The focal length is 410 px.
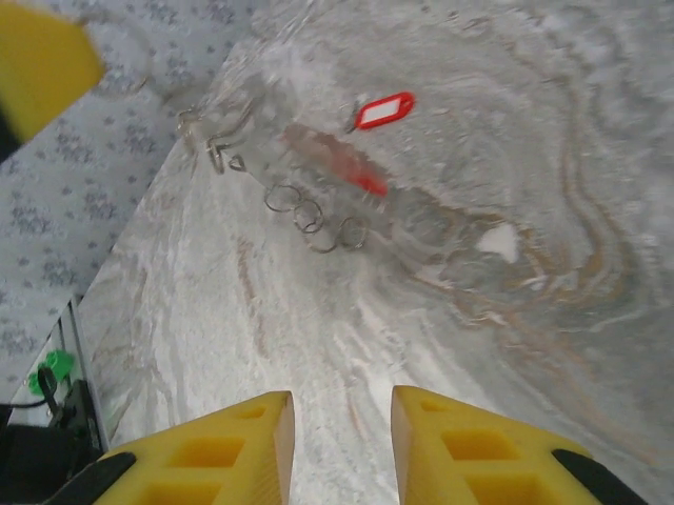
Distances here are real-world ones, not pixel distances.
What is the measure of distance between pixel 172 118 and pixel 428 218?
0.532m

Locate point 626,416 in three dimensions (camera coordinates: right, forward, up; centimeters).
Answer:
(9.7, 13.7, -5.5)

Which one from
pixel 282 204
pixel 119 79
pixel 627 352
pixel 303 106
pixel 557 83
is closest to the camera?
pixel 627 352

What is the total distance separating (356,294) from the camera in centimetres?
24.1

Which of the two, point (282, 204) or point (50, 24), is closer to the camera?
point (50, 24)

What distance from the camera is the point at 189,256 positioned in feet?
1.341

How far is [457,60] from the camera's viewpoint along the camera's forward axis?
0.866 ft

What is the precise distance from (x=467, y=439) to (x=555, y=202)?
0.477ft

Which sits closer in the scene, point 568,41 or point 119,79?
point 568,41

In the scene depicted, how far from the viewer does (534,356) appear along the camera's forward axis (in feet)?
0.537

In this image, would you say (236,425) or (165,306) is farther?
(165,306)

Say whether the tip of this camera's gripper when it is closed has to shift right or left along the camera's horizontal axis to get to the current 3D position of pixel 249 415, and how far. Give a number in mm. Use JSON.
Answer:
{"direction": "left", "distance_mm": 18}

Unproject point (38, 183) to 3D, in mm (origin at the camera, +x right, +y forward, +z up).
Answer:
(-406, 551, 94)

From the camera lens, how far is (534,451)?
0.063 meters

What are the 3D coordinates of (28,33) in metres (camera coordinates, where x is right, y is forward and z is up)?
(-0.077, 0.101, 0.055)

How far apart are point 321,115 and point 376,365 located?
0.225 metres

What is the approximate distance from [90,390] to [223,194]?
0.260m

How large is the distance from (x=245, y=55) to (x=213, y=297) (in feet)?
1.171

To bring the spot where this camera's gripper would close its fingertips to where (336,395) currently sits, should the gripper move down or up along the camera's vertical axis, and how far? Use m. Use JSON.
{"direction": "down", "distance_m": 0.041}

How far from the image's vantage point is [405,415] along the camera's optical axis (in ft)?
0.250

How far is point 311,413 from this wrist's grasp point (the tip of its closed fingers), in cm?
14.5

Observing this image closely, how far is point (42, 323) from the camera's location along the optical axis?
609mm

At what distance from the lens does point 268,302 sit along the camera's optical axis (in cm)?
29.3

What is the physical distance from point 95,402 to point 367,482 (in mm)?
355

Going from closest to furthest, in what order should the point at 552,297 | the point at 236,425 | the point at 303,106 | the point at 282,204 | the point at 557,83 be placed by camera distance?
the point at 236,425
the point at 552,297
the point at 557,83
the point at 282,204
the point at 303,106

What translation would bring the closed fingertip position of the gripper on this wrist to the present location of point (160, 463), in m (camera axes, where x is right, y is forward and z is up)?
(-0.028, -0.031, 0.003)

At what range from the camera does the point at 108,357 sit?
1.443ft
